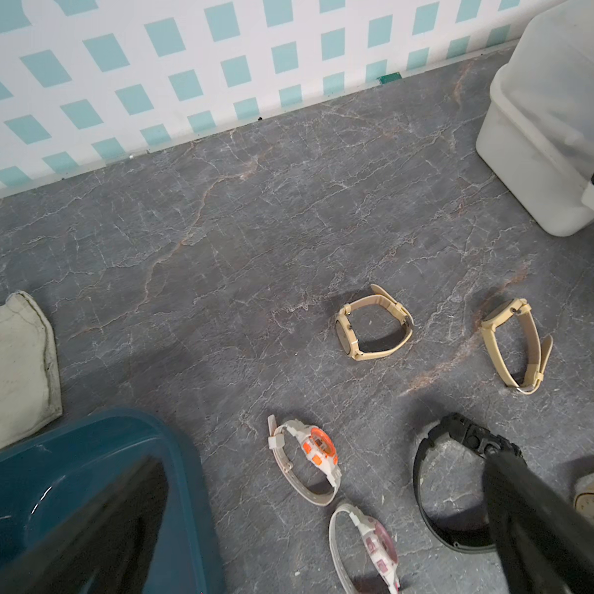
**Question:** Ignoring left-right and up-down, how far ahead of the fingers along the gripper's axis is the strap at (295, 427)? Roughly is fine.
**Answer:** The forward distance from the fingertips along the tool axis to the strap at (295, 427) is 0.12 metres.

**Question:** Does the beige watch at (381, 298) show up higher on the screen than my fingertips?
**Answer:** Yes.

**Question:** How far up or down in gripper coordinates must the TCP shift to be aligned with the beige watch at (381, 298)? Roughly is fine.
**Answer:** The TCP, moving up or down in gripper coordinates to center on the beige watch at (381, 298), needs to go 0.06 metres down.

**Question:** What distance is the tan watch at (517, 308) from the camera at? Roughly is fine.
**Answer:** The camera is separated from the tan watch at (517, 308) by 0.27 metres.

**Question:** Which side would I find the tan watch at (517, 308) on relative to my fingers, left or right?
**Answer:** Relative to the gripper, the tan watch at (517, 308) is on the right.

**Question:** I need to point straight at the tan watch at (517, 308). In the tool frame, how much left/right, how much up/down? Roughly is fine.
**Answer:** To center the tan watch at (517, 308) on the tool axis, the gripper moves 0.16 metres right and 0.05 metres down.

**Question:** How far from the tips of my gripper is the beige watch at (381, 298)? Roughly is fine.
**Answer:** The separation between the fingertips and the beige watch at (381, 298) measures 0.22 metres.

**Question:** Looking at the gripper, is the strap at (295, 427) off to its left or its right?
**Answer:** With the gripper as reference, the strap at (295, 427) sits to the left.

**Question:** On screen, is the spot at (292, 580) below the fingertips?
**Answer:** Yes.

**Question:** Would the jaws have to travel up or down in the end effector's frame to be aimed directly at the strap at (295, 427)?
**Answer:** For pointing at the strap at (295, 427), the required vertical shift in the gripper's frame is down.

